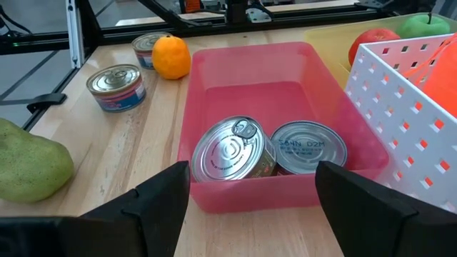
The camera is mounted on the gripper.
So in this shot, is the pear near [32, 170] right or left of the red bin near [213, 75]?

left

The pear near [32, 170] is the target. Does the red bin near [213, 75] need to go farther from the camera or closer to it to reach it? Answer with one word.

closer

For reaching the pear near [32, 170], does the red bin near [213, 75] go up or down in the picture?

down

